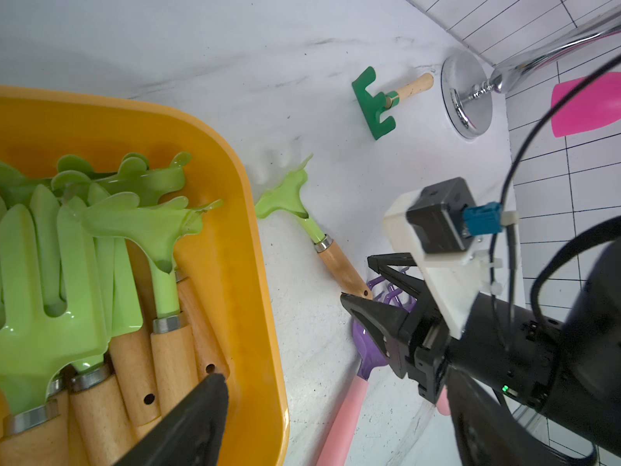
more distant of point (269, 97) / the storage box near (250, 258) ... Point (269, 97)
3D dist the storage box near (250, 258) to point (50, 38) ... 7.4 inches
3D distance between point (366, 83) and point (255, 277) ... 10.3 inches
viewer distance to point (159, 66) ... 8.6 inches
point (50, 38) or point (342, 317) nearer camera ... Point (50, 38)
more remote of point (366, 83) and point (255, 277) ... Point (366, 83)
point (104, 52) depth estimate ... 7.9 inches
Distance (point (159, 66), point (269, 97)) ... 3.7 inches
